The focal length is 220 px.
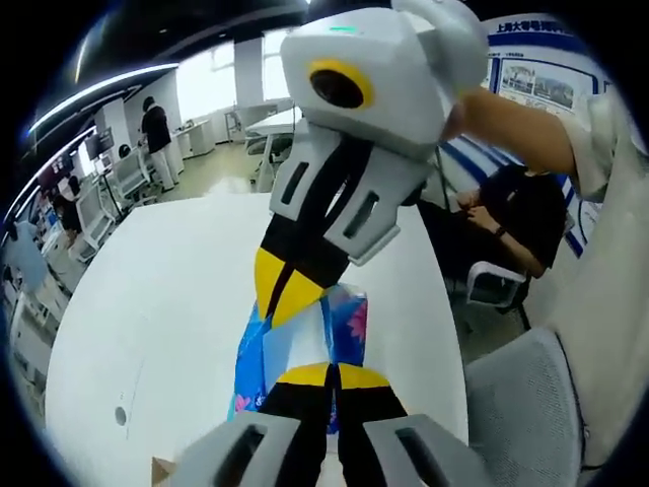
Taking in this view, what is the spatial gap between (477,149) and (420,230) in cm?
197.2

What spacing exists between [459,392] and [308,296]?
307 mm

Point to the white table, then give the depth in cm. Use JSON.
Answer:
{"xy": [152, 294], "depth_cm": 35.1}

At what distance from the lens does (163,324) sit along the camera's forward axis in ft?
1.013

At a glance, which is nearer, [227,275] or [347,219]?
[347,219]

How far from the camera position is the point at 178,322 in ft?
1.039

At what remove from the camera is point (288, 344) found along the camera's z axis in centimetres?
12.3

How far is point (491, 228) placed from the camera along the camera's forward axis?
674mm

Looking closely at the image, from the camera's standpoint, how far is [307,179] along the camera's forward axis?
10.9 centimetres

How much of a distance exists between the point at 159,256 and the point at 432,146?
2.048 ft

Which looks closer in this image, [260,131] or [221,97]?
[260,131]

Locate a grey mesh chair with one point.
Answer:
(527, 406)

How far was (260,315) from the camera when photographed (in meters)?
0.130

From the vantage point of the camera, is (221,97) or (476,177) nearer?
(476,177)

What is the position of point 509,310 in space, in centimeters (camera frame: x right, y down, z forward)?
(87.1, 23.3, 78.3)

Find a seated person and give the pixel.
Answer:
[517,213]

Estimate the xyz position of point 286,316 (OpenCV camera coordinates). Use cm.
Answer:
(-2.9, 3.1, 12.3)

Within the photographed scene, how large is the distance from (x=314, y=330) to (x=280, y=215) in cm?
6.9

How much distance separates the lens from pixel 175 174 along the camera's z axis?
91.24 inches

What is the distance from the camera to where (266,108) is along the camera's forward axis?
295.9cm
